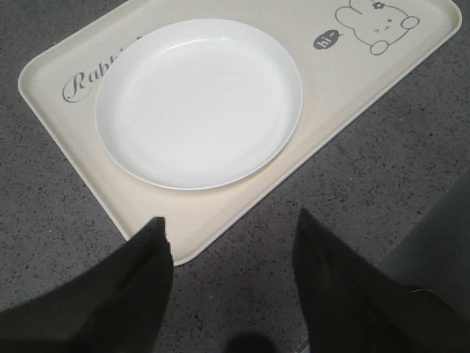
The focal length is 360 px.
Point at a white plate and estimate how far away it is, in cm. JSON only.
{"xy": [200, 101], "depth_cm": 33.8}
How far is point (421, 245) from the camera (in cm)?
26.5
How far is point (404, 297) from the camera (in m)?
0.073
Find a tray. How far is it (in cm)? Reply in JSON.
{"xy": [353, 48], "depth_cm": 35.3}
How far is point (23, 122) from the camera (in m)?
0.349
